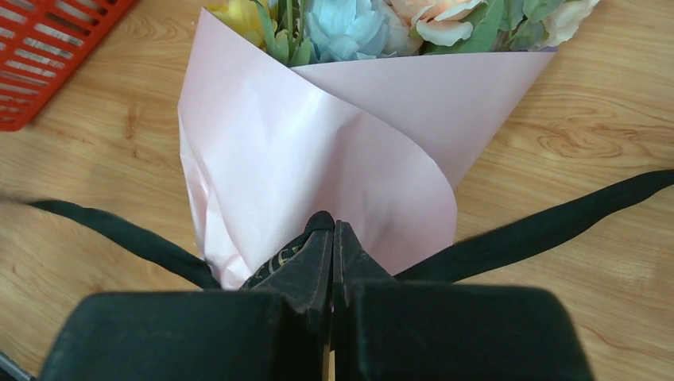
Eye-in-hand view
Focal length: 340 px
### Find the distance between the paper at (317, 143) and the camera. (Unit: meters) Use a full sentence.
The depth of the paper at (317, 143) is 0.154 meters.

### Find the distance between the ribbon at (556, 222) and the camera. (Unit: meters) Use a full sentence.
The depth of the ribbon at (556, 222) is 0.215 meters.

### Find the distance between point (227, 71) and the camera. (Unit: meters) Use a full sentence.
The depth of point (227, 71) is 0.174 meters.

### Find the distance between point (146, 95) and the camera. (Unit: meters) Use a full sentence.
The depth of point (146, 95) is 0.338 meters.

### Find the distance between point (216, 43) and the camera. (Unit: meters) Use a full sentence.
The depth of point (216, 43) is 0.180 meters.

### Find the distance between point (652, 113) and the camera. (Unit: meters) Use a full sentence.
The depth of point (652, 113) is 0.205 meters.

